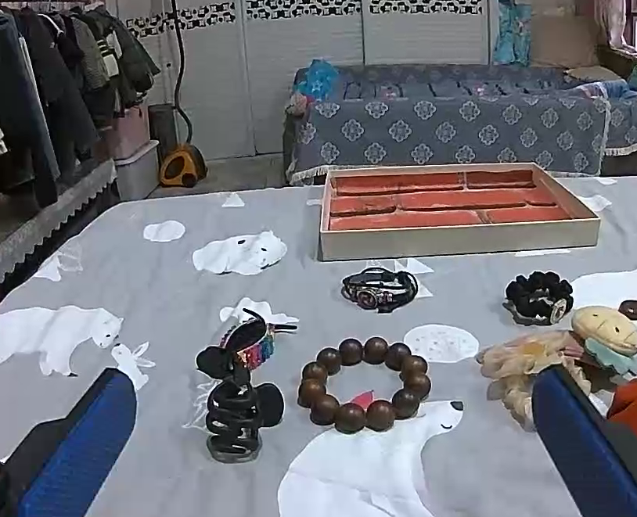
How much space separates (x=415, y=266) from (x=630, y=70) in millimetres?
3430

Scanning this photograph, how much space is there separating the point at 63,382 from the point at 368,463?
25.7 centimetres

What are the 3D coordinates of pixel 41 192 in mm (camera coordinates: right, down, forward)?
(-1103, -250, 1691)

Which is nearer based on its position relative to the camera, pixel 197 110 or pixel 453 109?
pixel 453 109

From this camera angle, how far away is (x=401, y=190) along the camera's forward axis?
28.25 inches

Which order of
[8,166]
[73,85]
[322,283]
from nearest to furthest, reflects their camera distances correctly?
[322,283], [8,166], [73,85]

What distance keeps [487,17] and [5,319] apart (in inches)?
152.34

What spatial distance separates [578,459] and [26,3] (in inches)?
100.17

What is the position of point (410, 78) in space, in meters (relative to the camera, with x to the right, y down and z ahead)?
(0.669, -1.311, 3.323)

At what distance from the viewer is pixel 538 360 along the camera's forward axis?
12.08 inches

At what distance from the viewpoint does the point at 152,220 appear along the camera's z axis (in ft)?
2.206

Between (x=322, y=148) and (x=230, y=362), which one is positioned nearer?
(x=230, y=362)

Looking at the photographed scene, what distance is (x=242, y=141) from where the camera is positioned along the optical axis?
12.346 feet

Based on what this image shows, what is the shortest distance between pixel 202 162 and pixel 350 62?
4.485 ft

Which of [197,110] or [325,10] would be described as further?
[197,110]

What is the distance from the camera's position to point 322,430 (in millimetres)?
310

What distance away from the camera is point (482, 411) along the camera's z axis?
30.8 centimetres

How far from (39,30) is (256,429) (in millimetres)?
1995

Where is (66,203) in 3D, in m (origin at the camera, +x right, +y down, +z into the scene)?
(-1.207, -0.251, 2.090)

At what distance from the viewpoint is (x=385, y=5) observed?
331.7 centimetres

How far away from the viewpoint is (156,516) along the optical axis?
0.808 feet

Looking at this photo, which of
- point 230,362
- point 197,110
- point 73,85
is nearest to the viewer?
point 230,362

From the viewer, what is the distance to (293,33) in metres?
3.419
